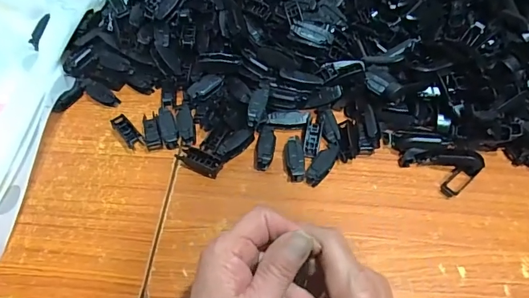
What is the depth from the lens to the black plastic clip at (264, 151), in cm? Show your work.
Edges: (269, 126), (261, 170)
Real span across the view ≈ 4.8 cm
Span in the image = sqrt((269 - 261)^2 + (170 - 126)^2) = 45 px
Focal length ≈ 410 px
Distance = focal length * real span / span in the image = 410 * 4.8 / 45 = 43.7 cm
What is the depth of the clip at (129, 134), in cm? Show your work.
Edges: (119, 114), (143, 145)
Real span across the view ≈ 4.2 cm
Span in the image = sqrt((143 - 119)^2 + (145 - 114)^2) = 39 px
Distance = focal length * real span / span in the image = 410 * 4.2 / 39 = 44.2 cm
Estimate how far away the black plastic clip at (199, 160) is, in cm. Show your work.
Edges: (178, 151), (219, 171)
Real span across the view ≈ 4.8 cm
Span in the image = sqrt((219 - 178)^2 + (171 - 151)^2) = 46 px
Distance = focal length * real span / span in the image = 410 * 4.8 / 46 = 42.8 cm
